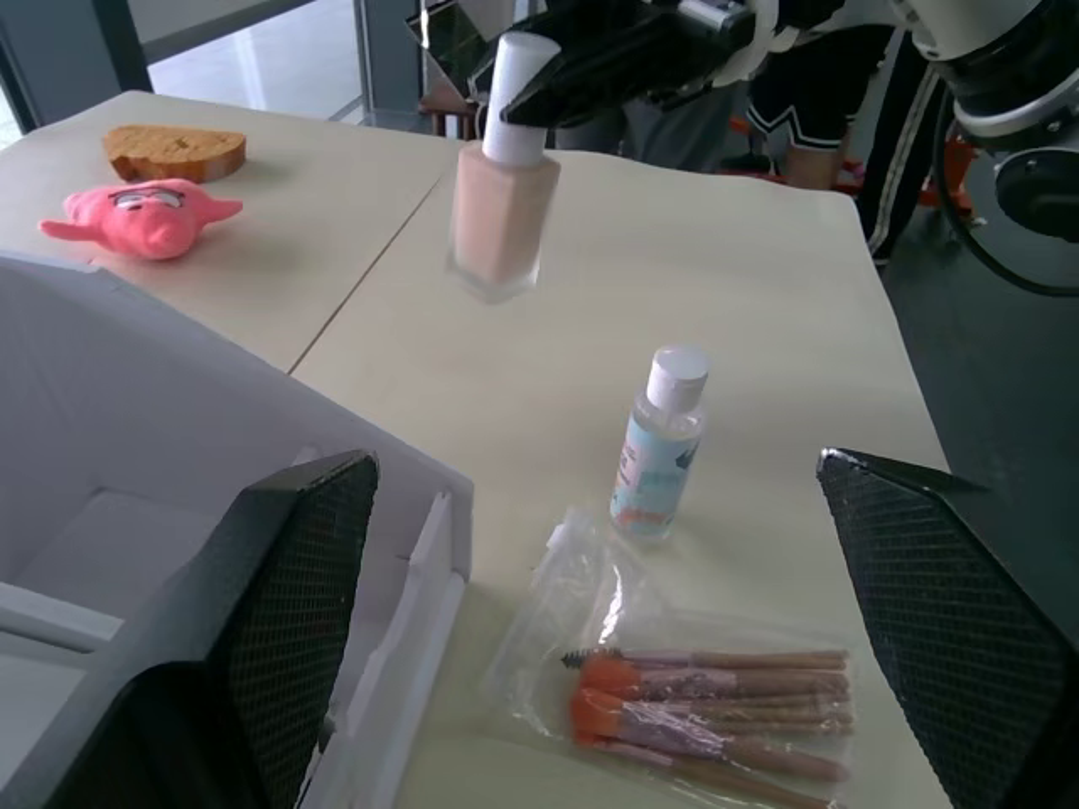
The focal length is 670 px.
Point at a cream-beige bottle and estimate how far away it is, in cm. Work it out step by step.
Location: (508, 177)
Endpoints: (458, 161), (559, 172)
Size in the image = sqrt((559 - 458)**2 + (172 - 161)**2) = 102 px
True size ~ 4.1 cm
Depth = focal length * true size / size in the image = 670 * 4.1 / 102 = 26.9 cm
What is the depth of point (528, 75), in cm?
23.9
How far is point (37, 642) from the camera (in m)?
0.136
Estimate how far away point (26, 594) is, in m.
0.138
